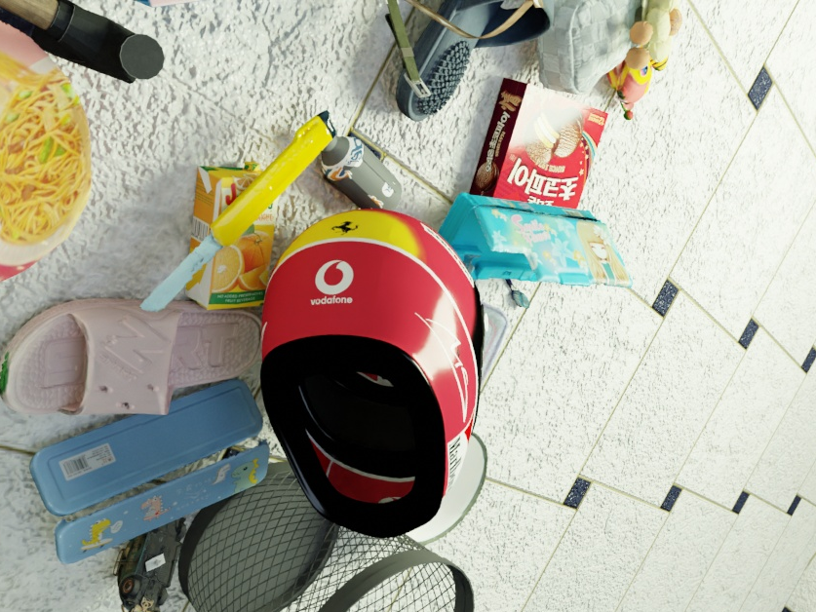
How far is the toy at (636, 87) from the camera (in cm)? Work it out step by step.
Edge pixels: (664, 61), (627, 119)
Physical span across the view ~ 8.3 cm
Apparent span = sqrt((664 - 627)**2 + (119 - 61)**2) = 69 px
Focal length ~ 890 px
Depth = focal length * physical span / apparent span = 890 * 8.3 / 69 = 107.1 cm
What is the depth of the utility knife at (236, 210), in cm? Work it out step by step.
Edge pixels: (329, 120), (150, 311)
Physical span across the view ~ 21.6 cm
Apparent span = sqrt((329 - 150)**2 + (311 - 120)**2) = 262 px
Depth = focal length * physical span / apparent span = 890 * 21.6 / 262 = 73.4 cm
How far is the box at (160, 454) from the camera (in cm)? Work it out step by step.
Edge pixels: (44, 505), (263, 422)
Physical span across the view ~ 21.1 cm
Apparent span = sqrt((263 - 44)**2 + (505 - 422)**2) = 234 px
Depth = focal length * physical span / apparent span = 890 * 21.1 / 234 = 80.3 cm
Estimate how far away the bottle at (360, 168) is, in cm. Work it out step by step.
Edge pixels: (327, 145), (398, 204)
Physical span across the view ~ 8.7 cm
Apparent span = sqrt((398 - 327)**2 + (204 - 145)**2) = 92 px
Depth = focal length * physical span / apparent span = 890 * 8.7 / 92 = 84.2 cm
